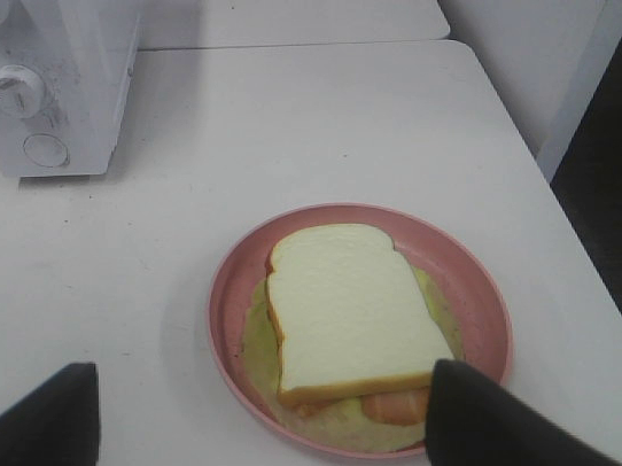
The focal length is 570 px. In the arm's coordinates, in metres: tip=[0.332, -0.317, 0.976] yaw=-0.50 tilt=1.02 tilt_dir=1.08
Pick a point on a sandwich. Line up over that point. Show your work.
Sandwich: pixel (351, 310)
Where the gripper would land: below the image
Error right in the image ≈ 0.060 m
Error up in the image ≈ 0.149 m
Image right, in the arm's axes = (cos(yaw), sin(yaw)) = (cos(-0.50), sin(-0.50)) = (0.878, -0.479)
Image up, in the arm's axes = (-sin(yaw), cos(yaw)) = (0.479, 0.878)
Move = error right × image right + error up × image up = 0.060 × (0.878, -0.479) + 0.149 × (0.479, 0.878) = (0.124, 0.102) m
Goal = tip + move = (0.332, -0.317) + (0.124, 0.102) = (0.456, -0.215) m
Distance to move = √(0.124² + 0.102²) = 0.161 m
Already lined up (within 0.02 m)? 0.161 ≥ 0.02, so no
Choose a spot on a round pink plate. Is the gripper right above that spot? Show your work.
Round pink plate: pixel (471, 287)
Where the gripper would land: below the image
Error right in the image ≈ 0.159 m
Error up in the image ≈ 0.191 m
Image right, in the arm's axes = (cos(yaw), sin(yaw)) = (cos(-0.50), sin(-0.50)) = (0.878, -0.479)
Image up, in the arm's axes = (-sin(yaw), cos(yaw)) = (0.479, 0.878)
Move = error right × image right + error up × image up = 0.159 × (0.878, -0.479) + 0.191 × (0.479, 0.878) = (0.231, 0.092) m
Goal = tip + move = (0.332, -0.317) + (0.231, 0.092) = (0.563, -0.225) m
Distance to move = √(0.231² + 0.092²) = 0.249 m
Lined up (within 0.02 m)? 0.249 ≥ 0.02, so no
